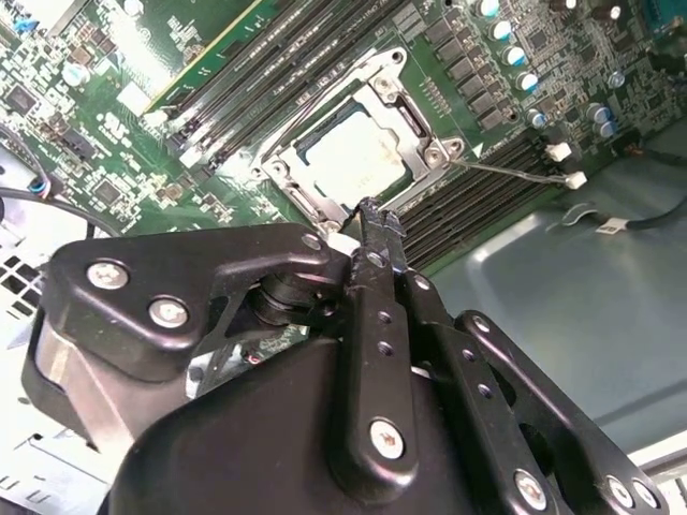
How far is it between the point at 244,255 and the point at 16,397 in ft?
0.629

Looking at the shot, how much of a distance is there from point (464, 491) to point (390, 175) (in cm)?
18.1

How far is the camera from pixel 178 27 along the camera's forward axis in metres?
0.198

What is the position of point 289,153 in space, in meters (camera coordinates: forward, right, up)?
(0.223, -0.027, 0.053)

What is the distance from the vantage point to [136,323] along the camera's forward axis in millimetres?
65

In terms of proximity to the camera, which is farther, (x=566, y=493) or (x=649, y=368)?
(x=649, y=368)

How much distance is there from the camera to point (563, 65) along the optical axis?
209 mm

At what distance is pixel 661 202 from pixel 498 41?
10.8cm

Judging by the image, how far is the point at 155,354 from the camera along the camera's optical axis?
0.065 metres

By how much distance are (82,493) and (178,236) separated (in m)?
0.243

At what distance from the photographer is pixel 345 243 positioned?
5.23 inches

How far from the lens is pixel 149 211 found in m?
0.246

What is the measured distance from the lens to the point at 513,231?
25.4 cm

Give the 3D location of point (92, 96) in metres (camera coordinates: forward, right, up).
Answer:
(0.212, -0.125, 0.080)

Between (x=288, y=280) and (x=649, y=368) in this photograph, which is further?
(x=649, y=368)

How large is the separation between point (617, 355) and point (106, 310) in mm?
176

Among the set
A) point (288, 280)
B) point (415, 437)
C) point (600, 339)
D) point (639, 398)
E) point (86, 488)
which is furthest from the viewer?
point (86, 488)

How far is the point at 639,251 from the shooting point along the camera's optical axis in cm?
19.1

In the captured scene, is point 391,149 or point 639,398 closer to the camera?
point 639,398

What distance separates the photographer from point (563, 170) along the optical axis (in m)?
0.221

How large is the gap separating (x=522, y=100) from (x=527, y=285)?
9.6 centimetres

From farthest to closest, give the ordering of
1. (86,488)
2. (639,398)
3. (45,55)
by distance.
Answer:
(86,488)
(45,55)
(639,398)

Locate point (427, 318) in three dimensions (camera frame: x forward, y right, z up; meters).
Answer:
(0.107, 0.022, -0.016)
